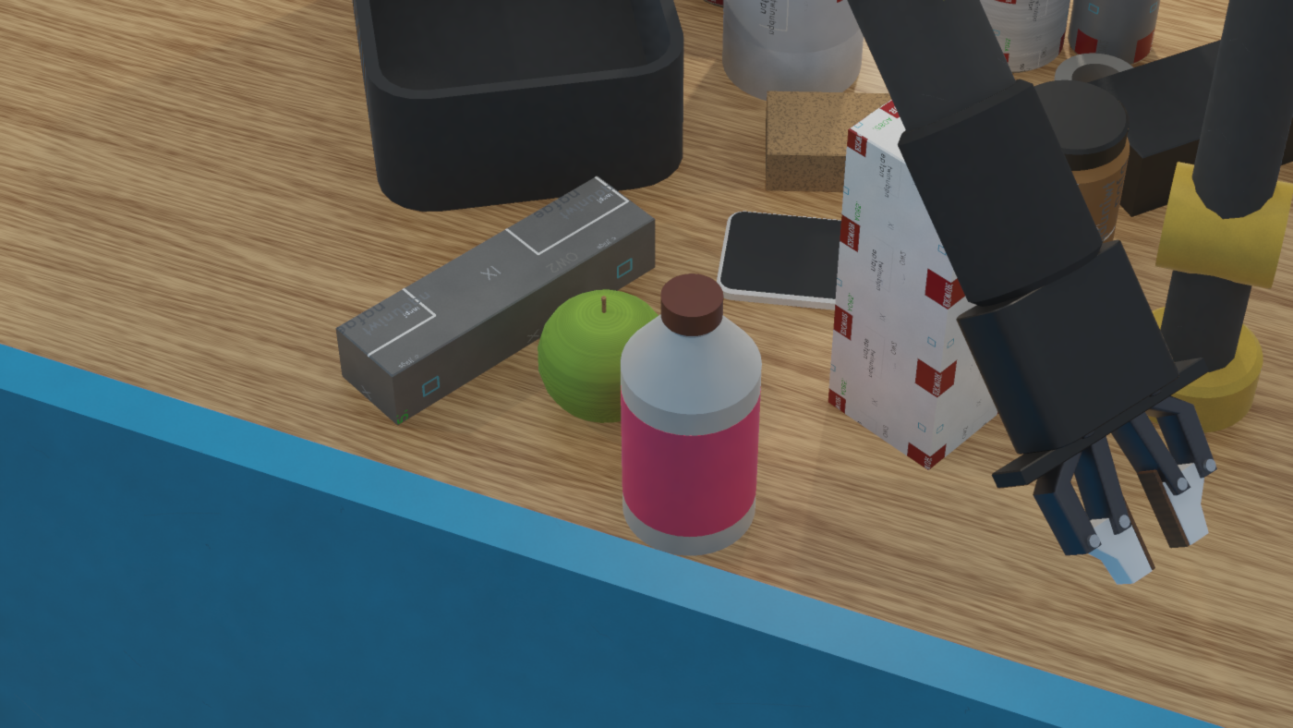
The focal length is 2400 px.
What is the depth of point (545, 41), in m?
1.523
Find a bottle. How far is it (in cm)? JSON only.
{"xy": [690, 423], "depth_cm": 115.7}
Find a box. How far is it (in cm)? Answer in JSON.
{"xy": [493, 298], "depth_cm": 130.5}
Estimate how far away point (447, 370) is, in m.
1.295
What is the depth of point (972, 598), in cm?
120.7
